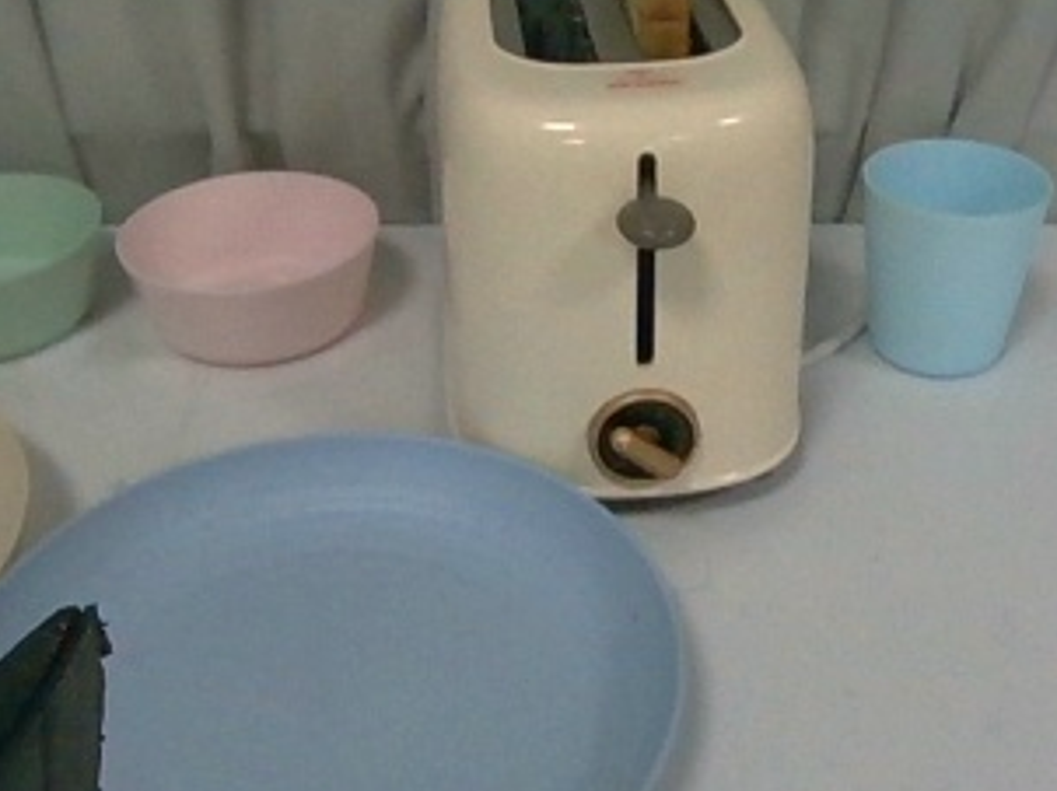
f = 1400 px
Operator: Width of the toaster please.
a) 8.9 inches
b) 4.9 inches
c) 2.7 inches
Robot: b
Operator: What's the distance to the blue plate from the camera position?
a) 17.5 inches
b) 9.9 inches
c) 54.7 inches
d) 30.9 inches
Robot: a
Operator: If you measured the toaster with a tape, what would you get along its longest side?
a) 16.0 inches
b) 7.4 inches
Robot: b
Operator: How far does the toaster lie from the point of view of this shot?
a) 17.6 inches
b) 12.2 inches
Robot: a
